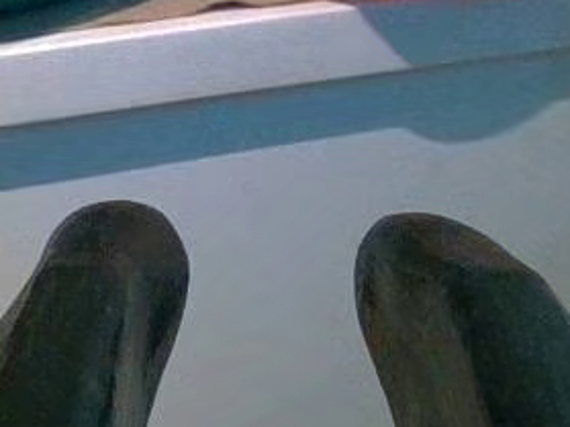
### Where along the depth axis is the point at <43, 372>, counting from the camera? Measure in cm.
6.5 centimeters.

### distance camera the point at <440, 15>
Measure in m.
0.354 meters.

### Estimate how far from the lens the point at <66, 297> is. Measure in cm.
7.4 centimeters.

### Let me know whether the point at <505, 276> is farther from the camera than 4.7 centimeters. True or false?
True.

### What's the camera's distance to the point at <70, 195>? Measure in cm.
37.4 centimeters.

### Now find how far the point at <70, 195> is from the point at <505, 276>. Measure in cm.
31.9 centimeters.

